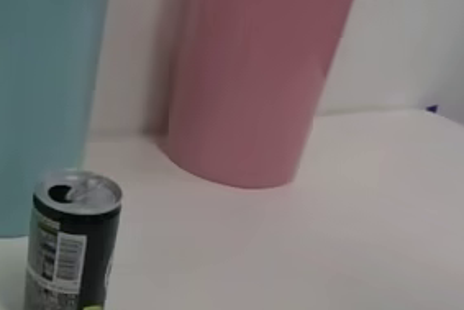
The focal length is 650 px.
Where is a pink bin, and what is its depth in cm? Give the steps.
Location: (258, 41)
Edges: (181, 43), (326, 79)
Apparent size = √((326 − 181)² + (79 − 43)²) = 149 px
True size ≈ 14.7 cm
Depth = focal length × true size / apparent size = 650 × 14.7 / 149 = 64.1 cm
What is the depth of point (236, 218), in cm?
60.2
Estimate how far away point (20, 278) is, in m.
0.469
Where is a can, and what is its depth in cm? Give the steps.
Location: (72, 227)
Edges: (29, 255), (110, 263)
Apparent size = √((110 − 29)² + (263 − 255)²) = 81 px
True size ≈ 4.9 cm
Depth = focal length × true size / apparent size = 650 × 4.9 / 81 = 39.3 cm
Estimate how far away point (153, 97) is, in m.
0.718
